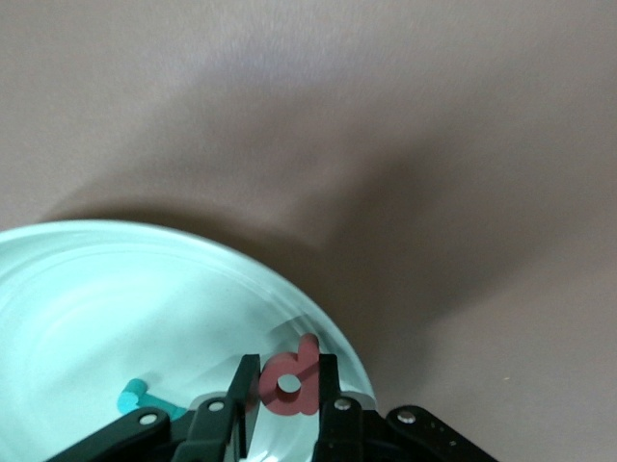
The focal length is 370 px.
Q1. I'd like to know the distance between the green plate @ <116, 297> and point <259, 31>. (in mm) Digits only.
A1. 114

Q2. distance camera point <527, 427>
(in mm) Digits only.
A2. 186

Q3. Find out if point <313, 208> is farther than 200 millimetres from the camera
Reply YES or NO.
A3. NO.

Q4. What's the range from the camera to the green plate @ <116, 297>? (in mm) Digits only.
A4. 148

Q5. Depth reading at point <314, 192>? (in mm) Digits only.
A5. 142

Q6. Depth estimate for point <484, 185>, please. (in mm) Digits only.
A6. 143

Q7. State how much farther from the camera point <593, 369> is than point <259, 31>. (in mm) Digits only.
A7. 50

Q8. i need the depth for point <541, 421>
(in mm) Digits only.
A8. 184

